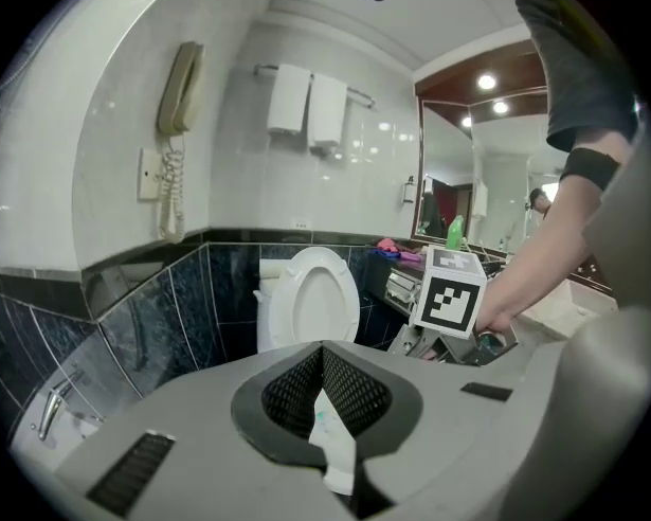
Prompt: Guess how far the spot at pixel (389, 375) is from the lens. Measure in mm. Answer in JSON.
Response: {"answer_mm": 62}

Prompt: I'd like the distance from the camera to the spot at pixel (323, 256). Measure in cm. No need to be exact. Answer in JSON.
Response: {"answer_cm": 56}

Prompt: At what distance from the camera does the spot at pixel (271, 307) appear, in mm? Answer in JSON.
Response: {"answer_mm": 489}

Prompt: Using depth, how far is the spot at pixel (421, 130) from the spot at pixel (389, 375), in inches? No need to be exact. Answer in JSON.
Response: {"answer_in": 54}

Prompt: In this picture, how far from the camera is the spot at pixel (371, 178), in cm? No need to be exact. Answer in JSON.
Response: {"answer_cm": 79}

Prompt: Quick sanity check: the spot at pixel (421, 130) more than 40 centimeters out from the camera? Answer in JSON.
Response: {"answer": true}

